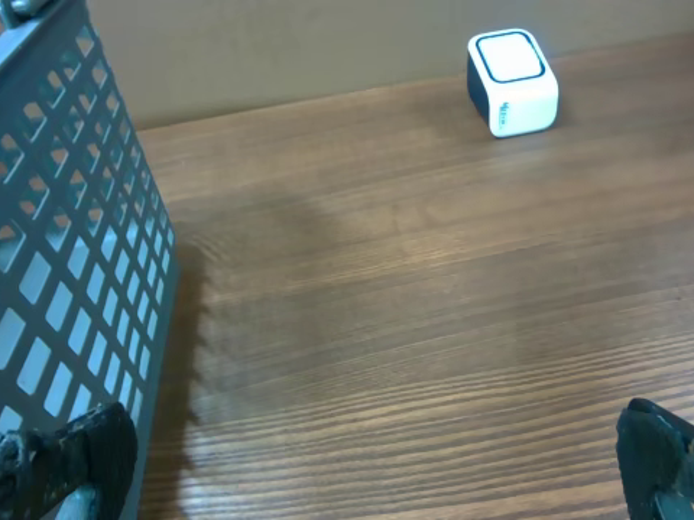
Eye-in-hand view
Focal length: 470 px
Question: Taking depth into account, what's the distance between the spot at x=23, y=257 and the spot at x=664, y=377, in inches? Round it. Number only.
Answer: 17

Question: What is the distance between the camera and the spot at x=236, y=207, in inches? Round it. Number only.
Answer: 22

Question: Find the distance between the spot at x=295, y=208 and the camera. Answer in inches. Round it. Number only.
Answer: 21

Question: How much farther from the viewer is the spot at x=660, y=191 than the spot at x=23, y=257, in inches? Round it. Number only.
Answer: 10

